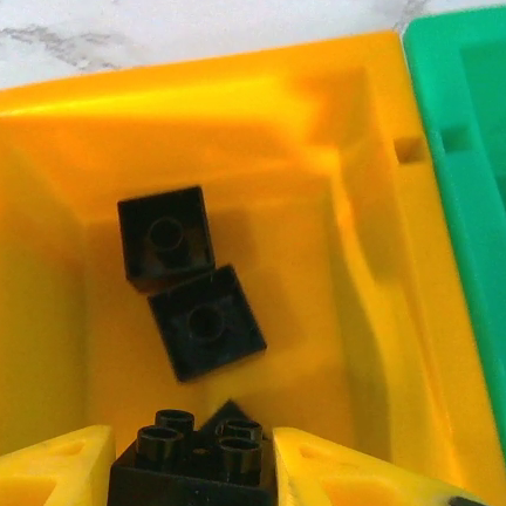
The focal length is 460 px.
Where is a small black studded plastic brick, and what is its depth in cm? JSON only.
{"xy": [207, 328], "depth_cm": 15.3}
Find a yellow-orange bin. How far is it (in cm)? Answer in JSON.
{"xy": [299, 138], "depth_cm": 14.2}
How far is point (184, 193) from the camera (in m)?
0.166
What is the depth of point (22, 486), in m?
0.071
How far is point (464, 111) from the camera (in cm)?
10.6
